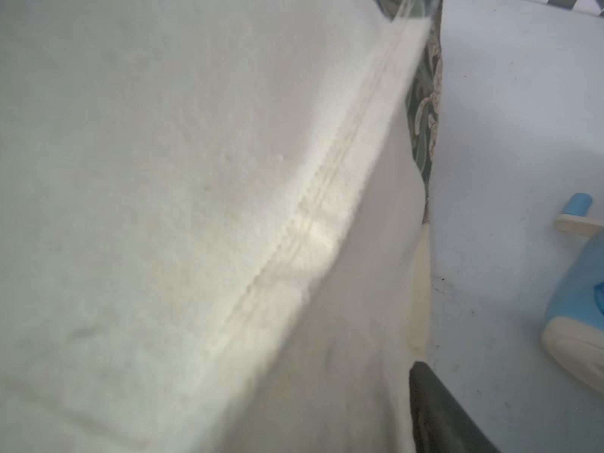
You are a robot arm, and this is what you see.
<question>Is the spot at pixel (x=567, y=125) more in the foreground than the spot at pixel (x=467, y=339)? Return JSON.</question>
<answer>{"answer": false}</answer>
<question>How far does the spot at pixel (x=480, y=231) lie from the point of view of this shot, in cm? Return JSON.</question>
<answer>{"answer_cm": 17.8}</answer>
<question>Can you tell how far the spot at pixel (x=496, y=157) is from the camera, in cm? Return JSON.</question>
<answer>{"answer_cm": 20.2}</answer>
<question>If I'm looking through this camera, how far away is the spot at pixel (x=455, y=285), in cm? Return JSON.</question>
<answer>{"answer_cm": 16.6}</answer>
